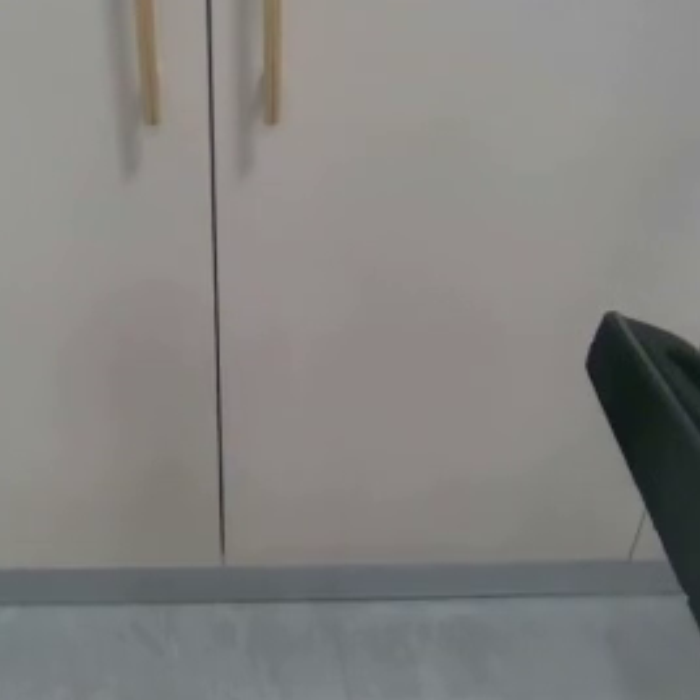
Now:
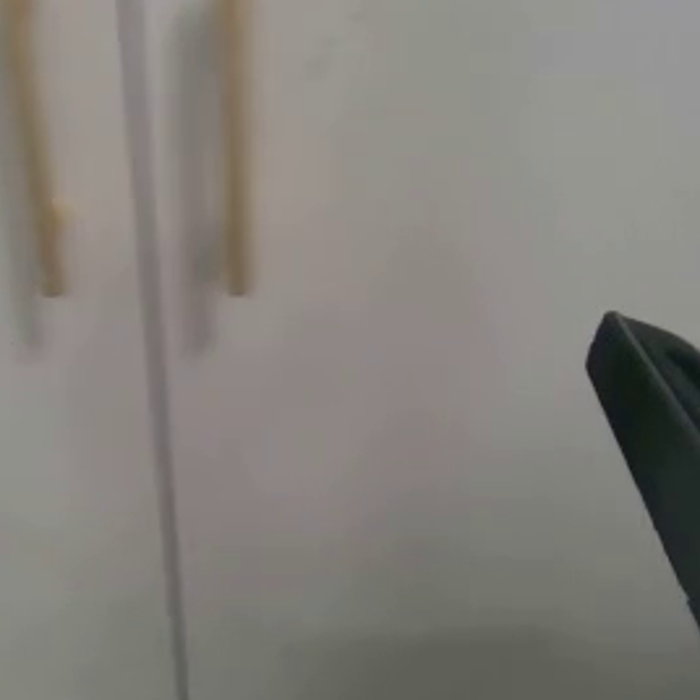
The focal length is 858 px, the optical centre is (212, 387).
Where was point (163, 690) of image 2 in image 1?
[206, 463]
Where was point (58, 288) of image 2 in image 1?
[154, 119]
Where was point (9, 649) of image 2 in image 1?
[94, 424]
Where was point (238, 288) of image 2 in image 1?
[273, 119]
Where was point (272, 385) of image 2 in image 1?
[291, 198]
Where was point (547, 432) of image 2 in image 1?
[478, 235]
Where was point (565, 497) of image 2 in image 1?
[494, 289]
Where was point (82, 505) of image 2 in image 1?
[156, 296]
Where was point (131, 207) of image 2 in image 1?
[203, 65]
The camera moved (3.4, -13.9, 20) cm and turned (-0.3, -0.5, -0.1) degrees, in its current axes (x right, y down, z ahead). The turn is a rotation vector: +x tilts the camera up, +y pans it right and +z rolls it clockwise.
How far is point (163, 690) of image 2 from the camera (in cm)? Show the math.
Same point in image 1: (206, 463)
Lens distortion: small
Corrected for the turn = (206, 463) rotated by (0.3, 0.5, 0.1) degrees = (213, 458)
Disparity in y = 458 - 690 = -232 px
Pixels from centre = 458 - 387 = 71 px
Depth = (focal length * move down - pixels from centre * move ahead) / disparity = (858 * (-13.9) - 71 * 20) / (-232) = (-11926.2 - 1420) / (-232) = -13346.2 / (-232) = 57.5 cm
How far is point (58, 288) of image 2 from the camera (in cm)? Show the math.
Same point in image 1: (154, 119)
Lens distortion: small
Corrected for the turn = (154, 119) rotated by (0.3, 0.5, 0.1) degrees = (162, 114)
Disparity in y = 114 - 288 = -174 px
Pixels from centre = 114 - 387 = -273 px
Depth = (focal length * move down - pixels from centre * move ahead) / disparity = (858 * (-13.9) - (-273) * 20) / (-174) = (-11926.2 - (-5460)) / (-174) = -6466.2 / (-174) = 37.2 cm
